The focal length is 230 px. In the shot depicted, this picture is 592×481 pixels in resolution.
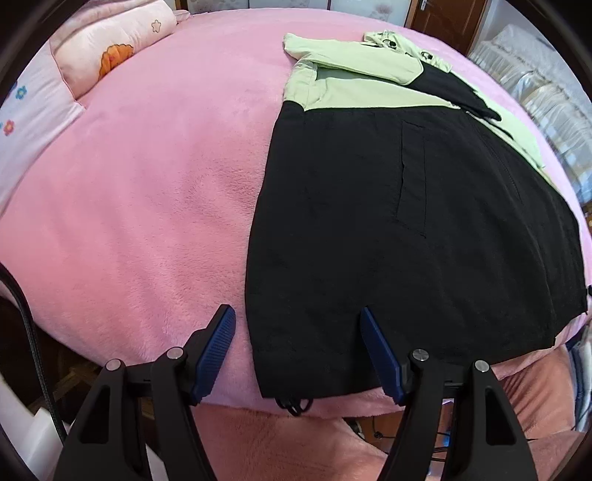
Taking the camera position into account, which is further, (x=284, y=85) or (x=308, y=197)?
(x=284, y=85)

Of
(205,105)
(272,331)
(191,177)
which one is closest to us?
(272,331)

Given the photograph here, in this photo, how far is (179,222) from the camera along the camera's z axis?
0.141 metres

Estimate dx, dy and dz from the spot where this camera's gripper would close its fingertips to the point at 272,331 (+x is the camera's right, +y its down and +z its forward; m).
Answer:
(-0.011, 0.008, -0.016)

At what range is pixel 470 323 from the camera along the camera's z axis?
0.116m

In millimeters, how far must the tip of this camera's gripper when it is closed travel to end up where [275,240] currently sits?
42

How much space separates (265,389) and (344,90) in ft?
0.954

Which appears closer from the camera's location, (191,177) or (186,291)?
(186,291)

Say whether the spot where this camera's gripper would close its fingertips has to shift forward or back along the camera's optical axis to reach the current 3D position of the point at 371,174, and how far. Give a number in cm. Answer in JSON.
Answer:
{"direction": "forward", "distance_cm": 2.9}

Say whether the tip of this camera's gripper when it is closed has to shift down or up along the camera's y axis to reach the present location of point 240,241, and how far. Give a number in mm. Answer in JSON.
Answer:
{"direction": "up", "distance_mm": 41}

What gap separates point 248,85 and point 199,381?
0.287m

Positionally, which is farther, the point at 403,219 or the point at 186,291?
the point at 403,219

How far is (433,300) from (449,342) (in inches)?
1.21

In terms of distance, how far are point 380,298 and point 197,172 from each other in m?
0.156

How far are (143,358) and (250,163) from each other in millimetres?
154

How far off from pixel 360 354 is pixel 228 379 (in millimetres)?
73

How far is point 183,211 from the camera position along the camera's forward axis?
0.144 m

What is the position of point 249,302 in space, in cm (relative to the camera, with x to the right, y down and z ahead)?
(-2.4, 2.8, 12.1)

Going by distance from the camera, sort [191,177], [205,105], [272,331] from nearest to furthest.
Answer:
[272,331], [191,177], [205,105]

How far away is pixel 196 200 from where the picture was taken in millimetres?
148

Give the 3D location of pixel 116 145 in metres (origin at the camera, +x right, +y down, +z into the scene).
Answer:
(-0.198, -0.117, 0.175)

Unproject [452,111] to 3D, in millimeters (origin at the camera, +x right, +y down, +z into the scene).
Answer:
(237, -209, 231)

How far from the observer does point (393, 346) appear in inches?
3.01

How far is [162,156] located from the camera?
165 millimetres

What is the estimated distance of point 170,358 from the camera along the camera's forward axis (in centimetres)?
6.5

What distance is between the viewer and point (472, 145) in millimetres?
199

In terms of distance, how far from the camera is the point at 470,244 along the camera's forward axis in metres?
0.141
